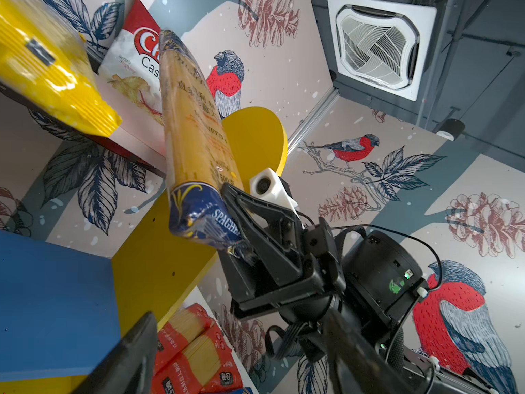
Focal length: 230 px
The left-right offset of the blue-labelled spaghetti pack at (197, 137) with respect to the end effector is 0.029 m to the left.
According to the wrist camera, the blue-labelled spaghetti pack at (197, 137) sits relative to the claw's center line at 0.043 m up.
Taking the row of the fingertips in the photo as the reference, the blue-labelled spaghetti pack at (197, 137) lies above it.
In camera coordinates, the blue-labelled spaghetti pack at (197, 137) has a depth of 0.169 m.
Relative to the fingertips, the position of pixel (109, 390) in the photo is lower.
